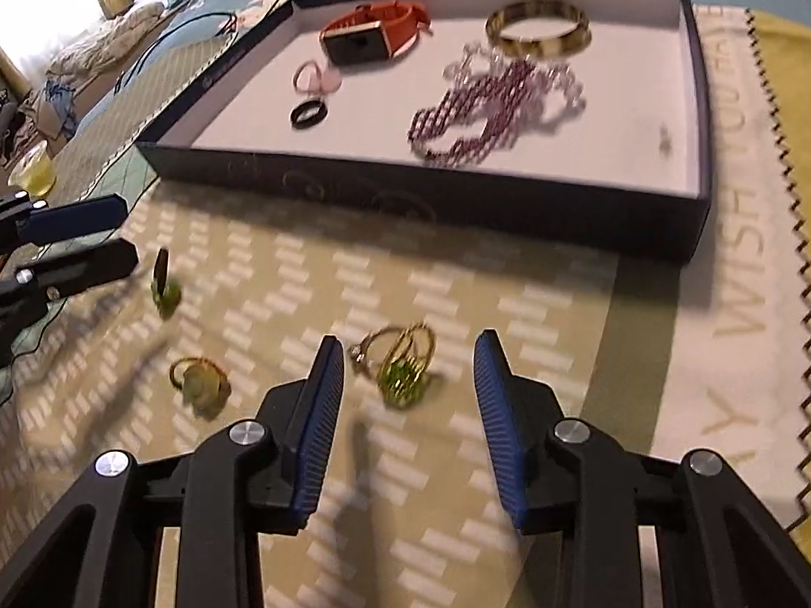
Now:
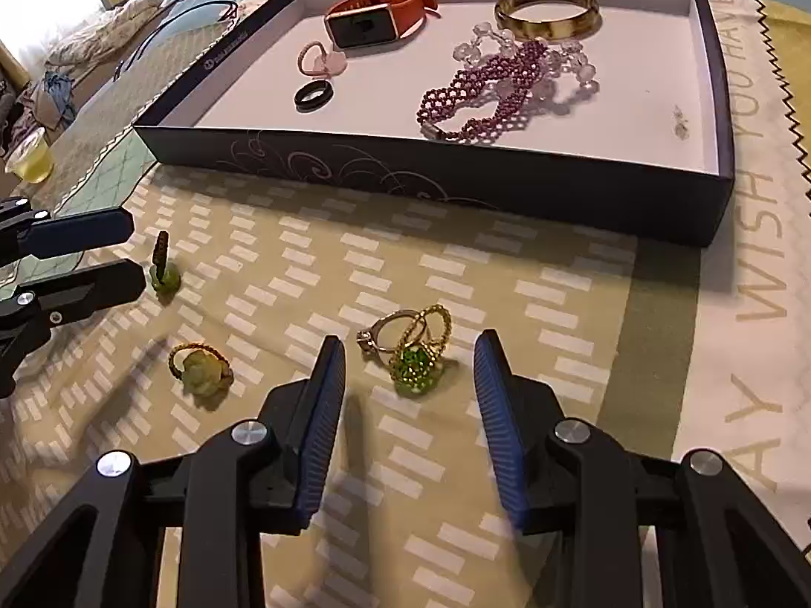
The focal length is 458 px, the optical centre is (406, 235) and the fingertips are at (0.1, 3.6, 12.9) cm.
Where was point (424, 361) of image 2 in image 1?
[409, 375]
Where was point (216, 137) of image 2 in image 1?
[214, 156]
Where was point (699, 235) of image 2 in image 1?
[678, 253]
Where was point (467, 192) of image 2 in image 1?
[454, 212]
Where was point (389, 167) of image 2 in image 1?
[380, 187]
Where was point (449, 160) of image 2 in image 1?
[437, 182]
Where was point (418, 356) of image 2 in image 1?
[404, 370]
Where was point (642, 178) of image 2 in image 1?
[623, 198]
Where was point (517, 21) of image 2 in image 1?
[506, 40]
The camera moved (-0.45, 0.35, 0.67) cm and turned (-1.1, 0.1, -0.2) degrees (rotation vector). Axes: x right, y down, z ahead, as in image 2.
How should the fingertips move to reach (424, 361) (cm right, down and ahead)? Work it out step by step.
In image 1: (409, 375)
Lens distortion: small
Corrected for the turn = (409, 375) rotated by (1.1, -0.1, 0.2) degrees = (408, 365)
Shift in x = 408 - 424 = -16 px
Pixels from centre = 408 - 406 = 2 px
Depth = (focal length * move right - pixels from centre * move ahead) / shift = (458 * (-0.45) - 2 * 0.67) / (-16) = (-206.1 - 1.34) / (-16) = -207.44 / (-16) = 13.0 cm
Right of the camera = (x - centre x) * depth / focal length = (424 - 406) * 13.0 / 458 = 0.5 cm
Down from the camera = (y - centre y) * depth / focal length = (361 - 235) * 13.0 / 458 = 3.6 cm
From the fingertips = (right, down, depth) - fingertips = (0.5, 3.6, 13.0) - (0.1, 3.6, 12.9) = (0.4, 0.0, 0.1) cm
Is that point where the fingertips would close? yes
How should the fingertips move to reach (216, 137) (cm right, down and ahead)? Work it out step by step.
In image 1: (214, 156)
Lens distortion: too large to triangulate
Depth: about 20.3 cm
Right of the camera: about -9.1 cm
Down from the camera: about -4.8 cm
From the fingertips = (right, down, depth) - fingertips = (-9.1, -4.8, 20.3) - (0.1, 3.6, 12.9) = (-9.2, -8.4, 7.4) cm
Is that point where the fingertips would close? no
